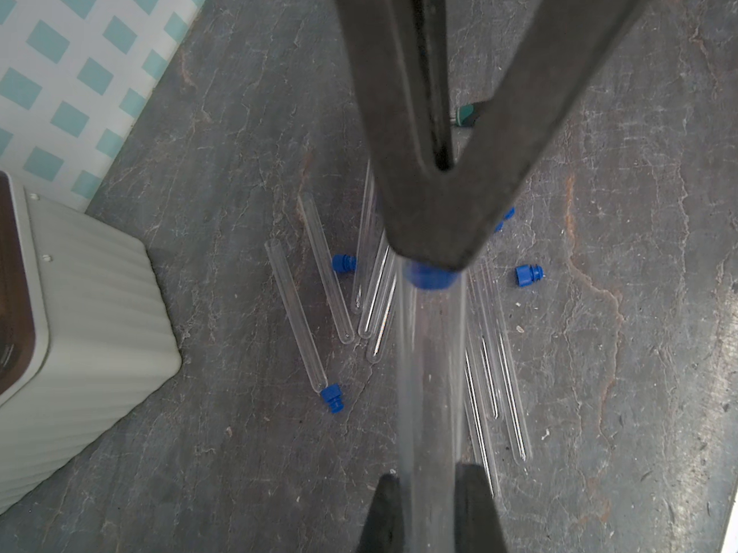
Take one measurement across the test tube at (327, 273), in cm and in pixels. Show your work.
Real size ≈ 15.8 cm
Endpoints: (303, 193), (349, 344)
Size in the image = √((349 - 303)² + (344 - 193)²) = 158 px
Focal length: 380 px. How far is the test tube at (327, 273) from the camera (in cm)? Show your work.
Distance from the camera = focal length · real size / size in the image = 380 · 15.8 / 158 = 38.0 cm
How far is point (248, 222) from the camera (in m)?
0.406
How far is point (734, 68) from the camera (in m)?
0.313
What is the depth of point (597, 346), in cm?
28.7
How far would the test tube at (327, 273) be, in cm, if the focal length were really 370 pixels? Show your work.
Distance from the camera = focal length · real size / size in the image = 370 · 15.8 / 158 = 37.0 cm
